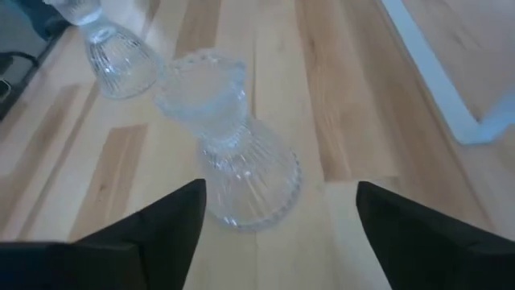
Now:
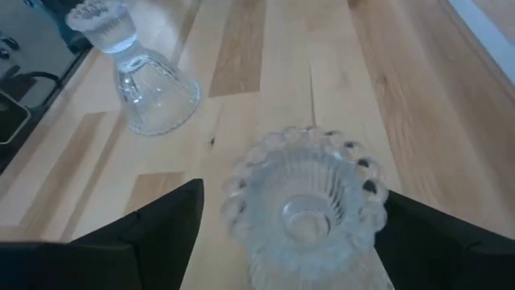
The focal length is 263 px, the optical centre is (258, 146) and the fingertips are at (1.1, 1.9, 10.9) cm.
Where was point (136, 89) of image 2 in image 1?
[106, 59]
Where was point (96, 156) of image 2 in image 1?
[71, 125]
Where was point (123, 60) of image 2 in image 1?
[92, 31]
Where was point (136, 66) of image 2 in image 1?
[104, 37]
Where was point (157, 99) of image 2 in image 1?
[126, 68]
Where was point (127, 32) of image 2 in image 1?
[94, 6]
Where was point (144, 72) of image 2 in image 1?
[112, 43]
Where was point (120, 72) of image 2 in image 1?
[90, 43]
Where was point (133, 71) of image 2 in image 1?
[101, 42]
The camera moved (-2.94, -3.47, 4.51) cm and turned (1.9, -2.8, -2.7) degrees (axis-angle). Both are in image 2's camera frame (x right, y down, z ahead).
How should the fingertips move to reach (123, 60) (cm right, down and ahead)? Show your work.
Match in image 1: (92, 31)
Lens distortion: small
Without the rotation = (92, 31) rotated by (-1.9, 2.8, 2.7) degrees = (117, 37)
Disparity in y = 37 − 60 = -23 px
Pixels from centre = 37 − 146 = -109 px
Depth = (focal length × move down − pixels from centre × move ahead) ÷ disparity = (263 × (-3.47) − (-109) × 4.51) ÷ (-23) = (-912.61 − (-491.59)) ÷ (-23) = -421.02 ÷ (-23) = 18.3 cm
Right of the camera ≈ -9.5 cm
Down from the camera ≈ -6.1 cm
From the fingertips = (right, down, depth) − fingertips = (-9.5, -6.1, 18.3) − (1.1, 1.9, 10.9) = (-10.6, -8.0, 7.4) cm
Between the fingers? no
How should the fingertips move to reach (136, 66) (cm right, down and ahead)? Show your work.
Match in image 1: (104, 37)
Lens distortion: small
Without the rotation = (104, 37) rotated by (-1.9, 2.8, 2.7) degrees = (128, 43)
Disparity in y = 43 − 66 = -23 px
Pixels from centre = 43 − 146 = -103 px
Depth = (focal length × move down − pixels from centre × move ahead) ÷ disparity = (263 × (-3.47) − (-103) × 4.51) ÷ (-23) = (-912.61 − (-464.53)) ÷ (-23) = -448.08 ÷ (-23) = 19.5 cm
Right of the camera = (x − centre x) × depth ÷ focal length = (136 − 258) × 19.5 ÷ 263 = -9.0 cm
Down from the camera = (y − centre y) × depth ÷ focal length = (66 − 146) × 19.5 ÷ 263 = -5.9 cm
From the fingertips = (right, down, depth) − fingertips = (-9.0, -5.9, 19.5) − (1.1, 1.9, 10.9) = (-10.1, -7.8, 8.6) cm
Between the fingers? no
